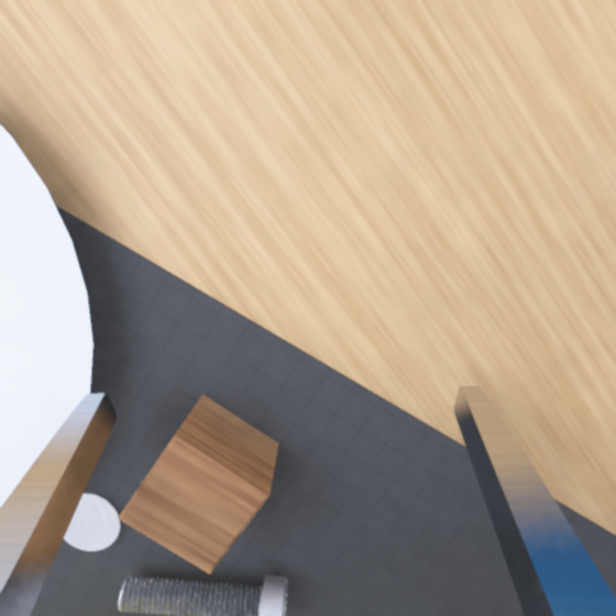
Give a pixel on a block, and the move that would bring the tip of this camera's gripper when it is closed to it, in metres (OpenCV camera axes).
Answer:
(205, 485), offset (-0.023, 0.024, -0.004)

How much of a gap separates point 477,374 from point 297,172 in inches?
3.77

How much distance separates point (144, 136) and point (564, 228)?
144 mm

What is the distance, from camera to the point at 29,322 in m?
0.142

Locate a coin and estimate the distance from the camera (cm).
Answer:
(94,523), 16.6 cm

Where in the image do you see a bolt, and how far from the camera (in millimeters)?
(202,597), 158 millimeters

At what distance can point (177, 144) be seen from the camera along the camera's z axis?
14.2 centimetres

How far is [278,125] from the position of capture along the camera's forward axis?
14.0 centimetres

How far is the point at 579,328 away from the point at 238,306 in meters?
0.121

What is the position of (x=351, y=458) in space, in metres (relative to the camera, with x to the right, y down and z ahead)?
(0.016, 0.056, 0.160)

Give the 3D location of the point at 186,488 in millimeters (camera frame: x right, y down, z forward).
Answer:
(-36, 54, 127)

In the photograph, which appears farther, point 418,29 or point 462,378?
point 462,378

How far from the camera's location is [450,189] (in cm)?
14.2

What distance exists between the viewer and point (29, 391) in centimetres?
14.6

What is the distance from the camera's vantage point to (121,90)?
0.139m

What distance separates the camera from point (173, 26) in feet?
0.443

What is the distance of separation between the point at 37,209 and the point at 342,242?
0.096m

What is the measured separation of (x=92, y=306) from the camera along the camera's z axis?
151 mm
